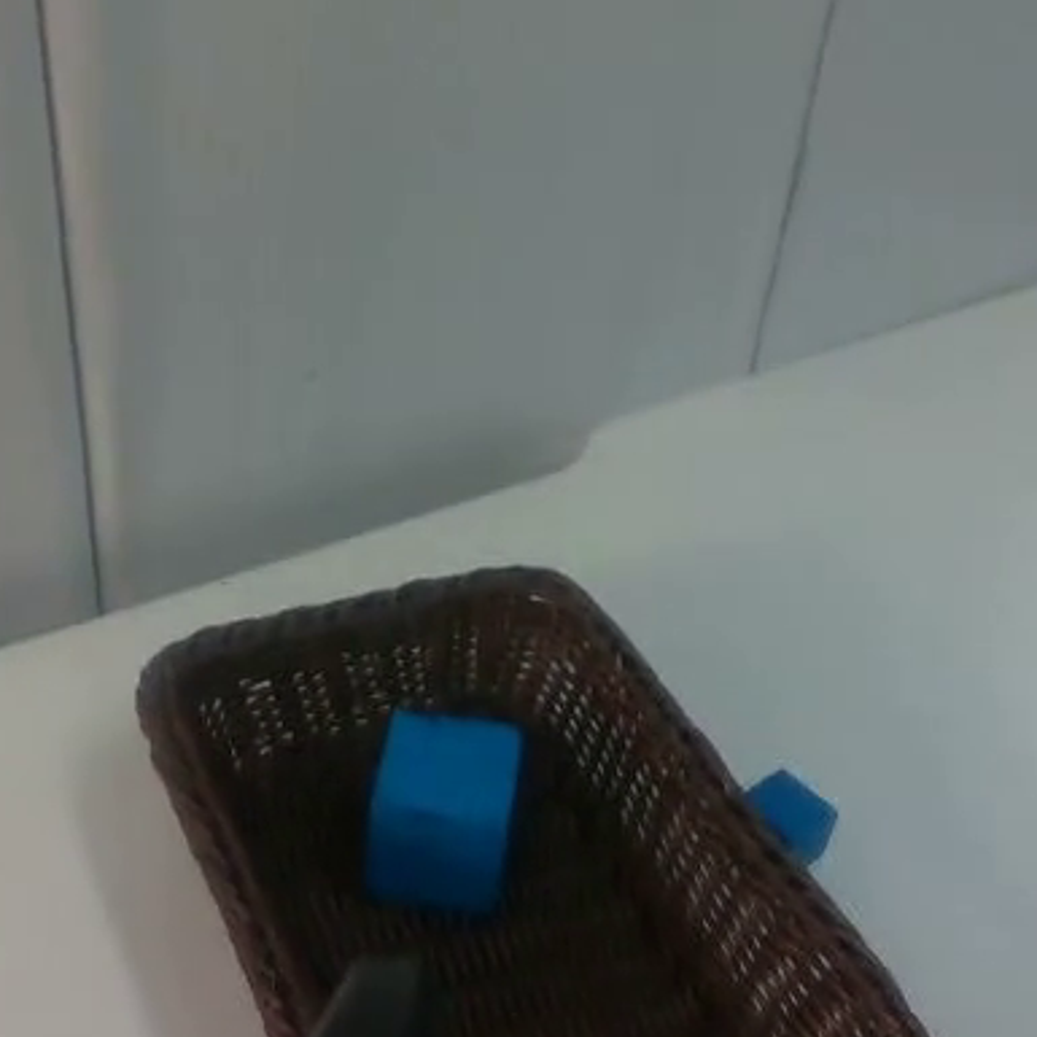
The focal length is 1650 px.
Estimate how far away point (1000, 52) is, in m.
0.897
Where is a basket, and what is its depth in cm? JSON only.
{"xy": [206, 836], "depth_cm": 55.5}
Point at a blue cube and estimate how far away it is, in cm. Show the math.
Position in the image: (790, 814)
Edges: (767, 776), (826, 850)
Size in the image = sqrt((826 - 767)^2 + (850 - 776)^2) = 95 px
True size: about 3.6 cm
Depth = focal length * true size / size in the image = 1650 * 3.6 / 95 = 62.5 cm
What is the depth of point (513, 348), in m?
0.826
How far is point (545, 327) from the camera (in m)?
0.829
